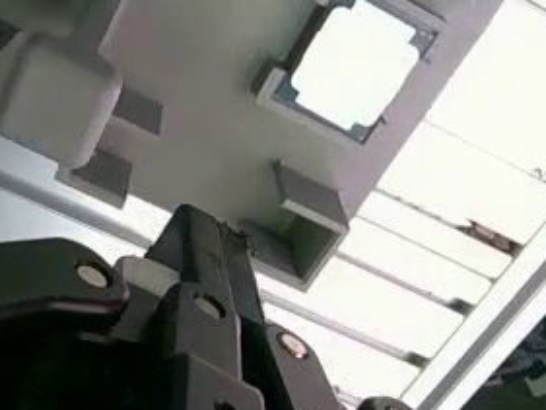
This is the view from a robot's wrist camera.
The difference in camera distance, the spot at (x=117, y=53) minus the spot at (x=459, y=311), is -86 mm.
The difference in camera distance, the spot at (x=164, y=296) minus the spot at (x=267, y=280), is -284 mm.
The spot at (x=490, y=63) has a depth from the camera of 369 mm.
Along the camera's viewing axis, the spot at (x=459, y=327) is 432 mm out.
